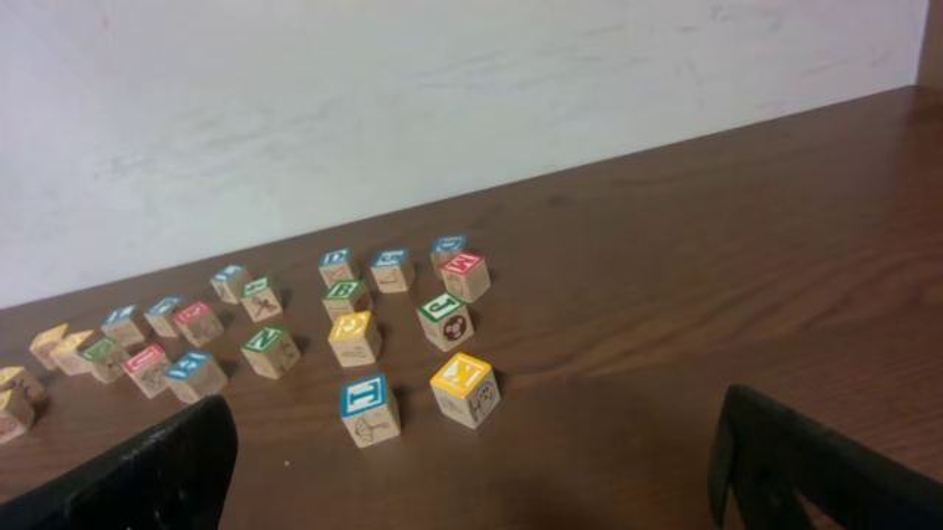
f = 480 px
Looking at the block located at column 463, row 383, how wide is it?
40 mm
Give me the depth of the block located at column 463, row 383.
296 mm
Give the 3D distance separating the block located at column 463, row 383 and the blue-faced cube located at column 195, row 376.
229 mm
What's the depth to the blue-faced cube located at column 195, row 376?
377 mm
